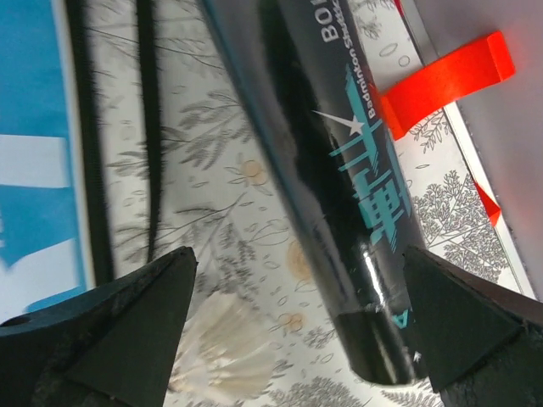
side offset from the fingertips to the black tube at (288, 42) - left by 0.4cm
left/right shift for the shuttlecock - left by 5.1cm
jaw tips to the black tube forward along the tool axis - 6.6cm
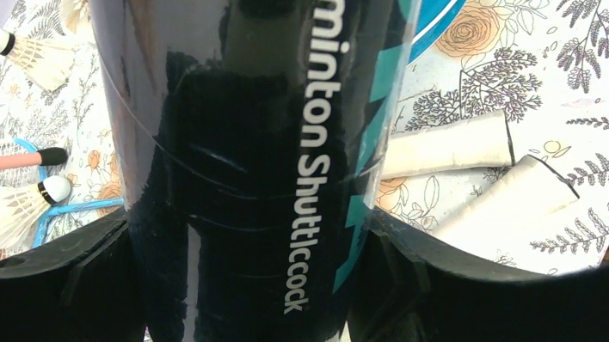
side offset from the fingertips to the shuttlecock at (5, 209) - left by 23.9cm
jaw tips to the shuttlecock at (5, 209) forward along the tool axis - 9.8cm
